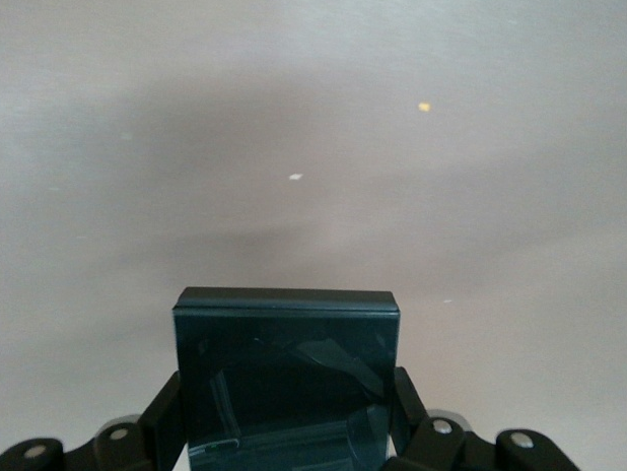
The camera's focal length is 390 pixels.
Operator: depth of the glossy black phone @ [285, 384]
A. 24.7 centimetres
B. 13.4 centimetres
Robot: B
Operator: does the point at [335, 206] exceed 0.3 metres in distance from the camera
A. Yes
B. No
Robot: B
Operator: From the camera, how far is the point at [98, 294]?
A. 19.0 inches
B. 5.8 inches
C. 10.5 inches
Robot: C
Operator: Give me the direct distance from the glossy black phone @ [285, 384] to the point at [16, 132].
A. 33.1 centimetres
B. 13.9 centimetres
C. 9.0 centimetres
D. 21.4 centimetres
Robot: D
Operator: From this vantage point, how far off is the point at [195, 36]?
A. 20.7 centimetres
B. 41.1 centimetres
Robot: A
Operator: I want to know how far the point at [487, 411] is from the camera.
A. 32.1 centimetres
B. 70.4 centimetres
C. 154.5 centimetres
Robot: A
